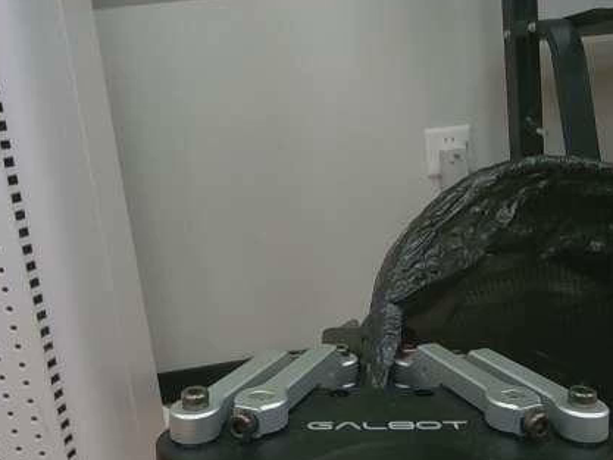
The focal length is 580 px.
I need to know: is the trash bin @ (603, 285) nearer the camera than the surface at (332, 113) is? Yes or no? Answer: yes
